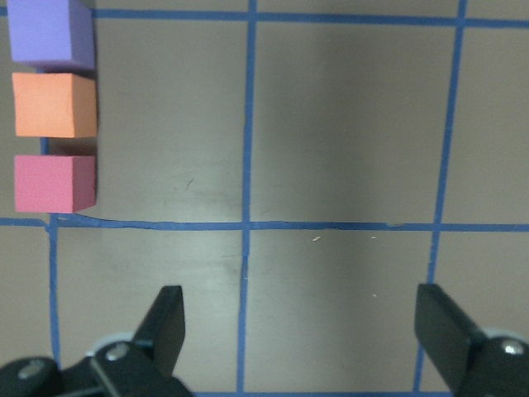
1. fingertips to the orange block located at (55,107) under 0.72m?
yep
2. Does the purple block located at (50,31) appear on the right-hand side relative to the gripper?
nope
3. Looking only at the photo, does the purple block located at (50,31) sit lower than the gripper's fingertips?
Nope.
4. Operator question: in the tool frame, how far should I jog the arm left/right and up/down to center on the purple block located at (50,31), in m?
It's 0.231m to the left and 0.152m up.
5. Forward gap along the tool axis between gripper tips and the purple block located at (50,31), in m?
0.244m or so.
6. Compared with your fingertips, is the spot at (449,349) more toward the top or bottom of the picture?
The spot at (449,349) is nearer the bottom of the picture than the fingertips.
